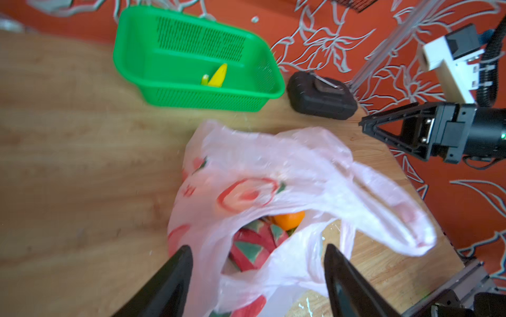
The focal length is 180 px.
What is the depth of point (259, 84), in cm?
55.6
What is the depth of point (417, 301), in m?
0.41
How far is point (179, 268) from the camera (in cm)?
8.0
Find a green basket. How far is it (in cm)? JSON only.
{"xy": [171, 46], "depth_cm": 51.0}
